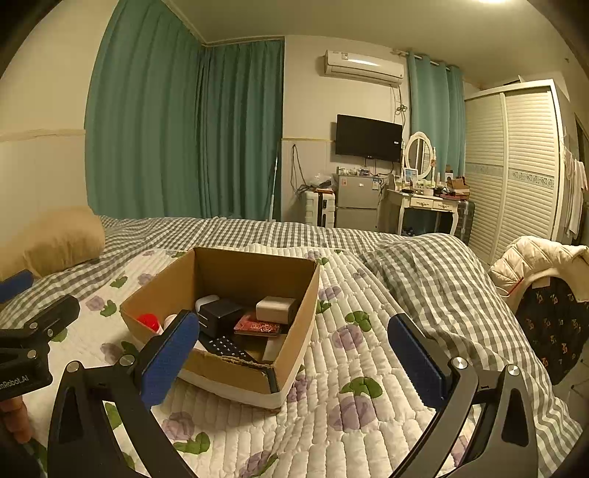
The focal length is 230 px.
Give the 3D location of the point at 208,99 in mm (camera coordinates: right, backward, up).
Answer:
(-965, -2043, 1674)

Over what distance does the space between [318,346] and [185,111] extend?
7.805 feet

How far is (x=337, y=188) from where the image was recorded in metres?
2.02

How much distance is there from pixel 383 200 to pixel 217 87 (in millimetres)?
2279

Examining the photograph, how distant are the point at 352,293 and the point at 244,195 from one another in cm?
223.8

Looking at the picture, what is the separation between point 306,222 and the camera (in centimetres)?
206.3

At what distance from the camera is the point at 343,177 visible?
6.387 feet

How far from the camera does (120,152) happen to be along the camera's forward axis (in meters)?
1.04

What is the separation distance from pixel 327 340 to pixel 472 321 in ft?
0.66

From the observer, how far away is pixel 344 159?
2.23 metres

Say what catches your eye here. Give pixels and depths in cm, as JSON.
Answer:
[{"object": "black charger", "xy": [220, 315], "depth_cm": 29.7}, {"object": "red card", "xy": [257, 327], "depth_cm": 30.7}, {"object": "remote", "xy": [226, 347], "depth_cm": 28.5}, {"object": "beige block", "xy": [276, 308], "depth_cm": 32.0}]

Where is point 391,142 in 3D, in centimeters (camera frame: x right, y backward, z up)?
(104.5, -210.5, 112.5)

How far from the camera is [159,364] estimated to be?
0.209 ft

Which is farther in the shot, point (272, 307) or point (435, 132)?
point (435, 132)

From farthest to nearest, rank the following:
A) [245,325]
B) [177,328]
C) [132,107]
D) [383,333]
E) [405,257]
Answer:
[132,107] → [405,257] → [245,325] → [383,333] → [177,328]

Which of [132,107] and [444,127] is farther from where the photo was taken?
[444,127]

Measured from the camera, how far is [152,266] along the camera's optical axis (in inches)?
18.55

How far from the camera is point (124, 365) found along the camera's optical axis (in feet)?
0.18
